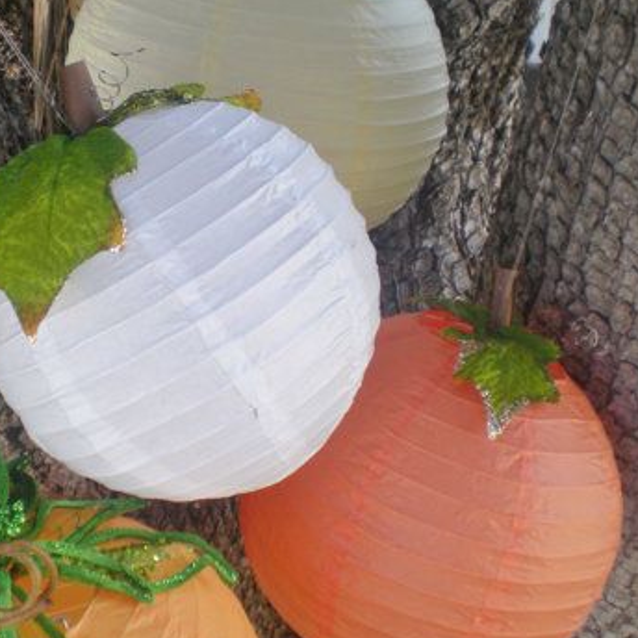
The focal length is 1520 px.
Q1. Of the green glitter leaf near 51,216 and the orange paper lantern near 440,523, which one is farther from the camera? Answer in a sentence.
A1. The orange paper lantern is farther.

Q2. Measure the straight-line distance from the orange paper lantern near 440,523 to the white paper lantern near 203,318. (Unit: inches) A rough figure will do. Answer in a sentence.
A2. That's roughly 10 inches.

Q3. Determine whether the white paper lantern near 203,318 is narrower than 20 inches.
A3. Yes.

